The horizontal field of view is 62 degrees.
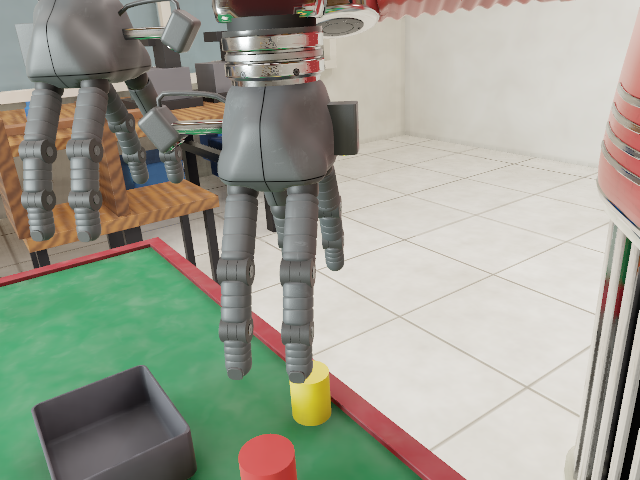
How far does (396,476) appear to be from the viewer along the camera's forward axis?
0.464 metres

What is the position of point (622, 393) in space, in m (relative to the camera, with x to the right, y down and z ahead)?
(0.283, 0.144, 0.499)

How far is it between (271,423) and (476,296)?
193.4 cm

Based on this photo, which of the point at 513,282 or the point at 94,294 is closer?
the point at 94,294

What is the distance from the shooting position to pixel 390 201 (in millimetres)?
3631

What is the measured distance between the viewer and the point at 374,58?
5.245 metres

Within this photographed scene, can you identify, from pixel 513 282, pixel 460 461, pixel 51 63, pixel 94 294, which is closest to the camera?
pixel 51 63

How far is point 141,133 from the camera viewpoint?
2.522 meters

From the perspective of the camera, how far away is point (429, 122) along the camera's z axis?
5.421 meters

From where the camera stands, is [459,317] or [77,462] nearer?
[77,462]

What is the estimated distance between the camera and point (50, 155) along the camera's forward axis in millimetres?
378

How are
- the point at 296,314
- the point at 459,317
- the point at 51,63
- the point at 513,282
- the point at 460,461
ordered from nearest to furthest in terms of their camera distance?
1. the point at 296,314
2. the point at 51,63
3. the point at 460,461
4. the point at 459,317
5. the point at 513,282

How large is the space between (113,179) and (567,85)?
357.4 cm

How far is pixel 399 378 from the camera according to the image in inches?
71.58

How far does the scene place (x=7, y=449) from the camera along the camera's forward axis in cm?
52.2

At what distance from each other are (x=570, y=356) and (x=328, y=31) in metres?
1.665

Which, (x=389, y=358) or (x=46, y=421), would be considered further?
(x=389, y=358)

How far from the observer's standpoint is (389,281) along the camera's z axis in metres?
2.506

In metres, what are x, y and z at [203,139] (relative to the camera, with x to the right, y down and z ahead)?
(-0.946, -0.816, 4.320)

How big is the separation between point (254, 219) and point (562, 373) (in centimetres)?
177.2

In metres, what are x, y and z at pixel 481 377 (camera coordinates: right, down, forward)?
(0.546, 0.465, 1.799)

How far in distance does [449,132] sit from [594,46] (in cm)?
156.8

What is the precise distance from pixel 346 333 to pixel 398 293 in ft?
1.314
